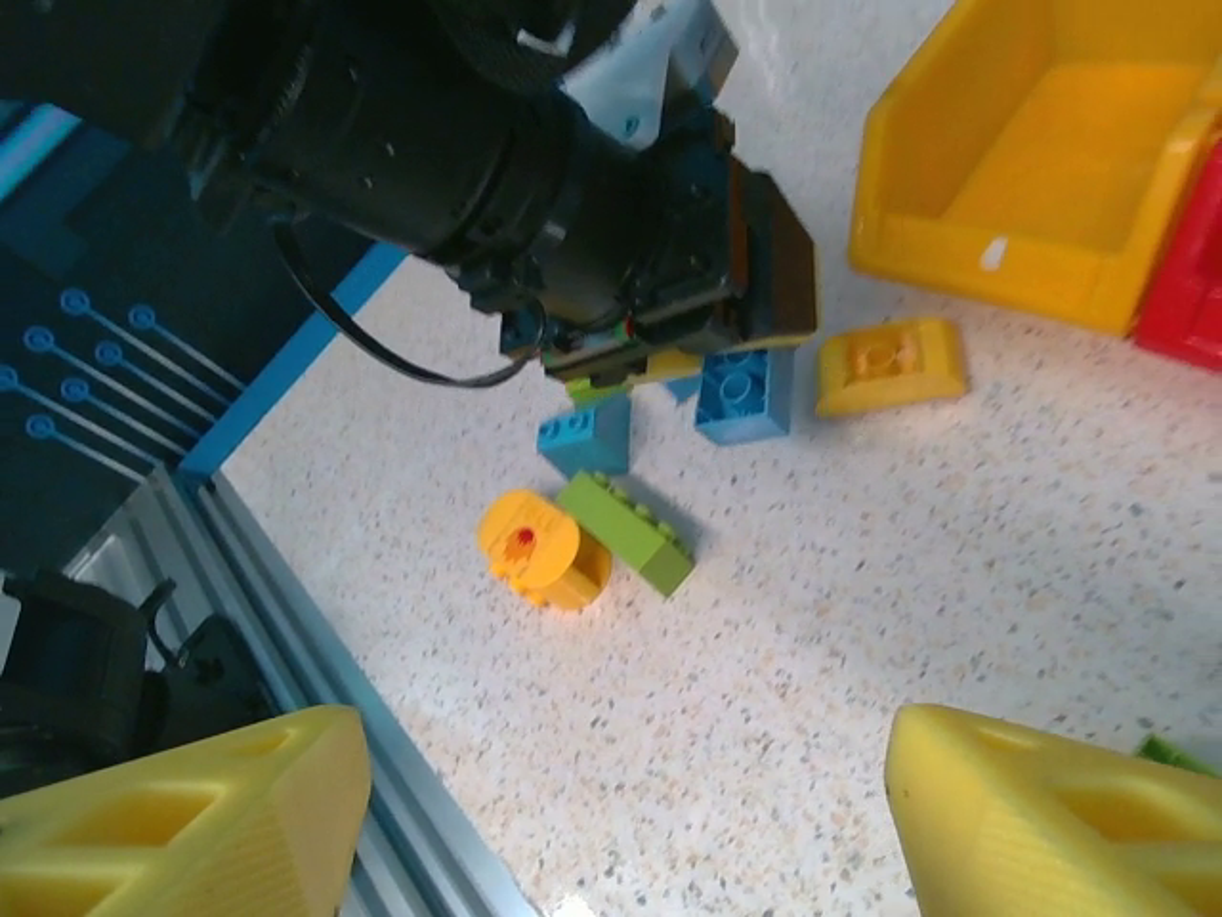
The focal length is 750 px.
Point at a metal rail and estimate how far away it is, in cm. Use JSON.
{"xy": [287, 612], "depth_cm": 45.1}
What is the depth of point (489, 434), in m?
0.45
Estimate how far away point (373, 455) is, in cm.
48.8
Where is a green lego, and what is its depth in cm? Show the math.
Location: (625, 532)
Edges: (569, 480), (685, 576)
Apparent size = √((685 − 569)² + (576 − 480)²) = 151 px
Physical size ≈ 7.0 cm
Distance = focal length × physical size ÷ apparent size = 750 × 7.0 ÷ 151 = 34.8 cm
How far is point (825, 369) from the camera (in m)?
0.33
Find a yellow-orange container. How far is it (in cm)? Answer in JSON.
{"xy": [1030, 153], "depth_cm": 35.8}
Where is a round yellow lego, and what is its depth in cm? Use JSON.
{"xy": [541, 551], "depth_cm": 34.0}
